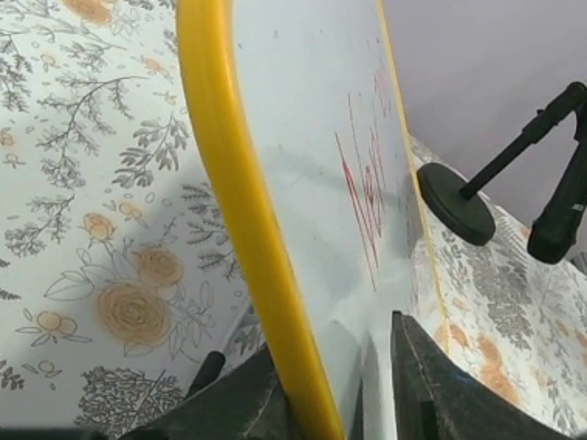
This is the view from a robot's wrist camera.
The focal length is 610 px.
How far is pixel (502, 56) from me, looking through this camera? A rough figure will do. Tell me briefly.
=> Estimated at 76 cm.
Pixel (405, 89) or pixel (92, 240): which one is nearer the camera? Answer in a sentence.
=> That's pixel (92, 240).
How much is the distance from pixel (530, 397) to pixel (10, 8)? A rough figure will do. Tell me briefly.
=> 50 cm or so.
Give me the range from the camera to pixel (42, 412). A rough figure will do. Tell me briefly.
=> Roughly 26 cm.
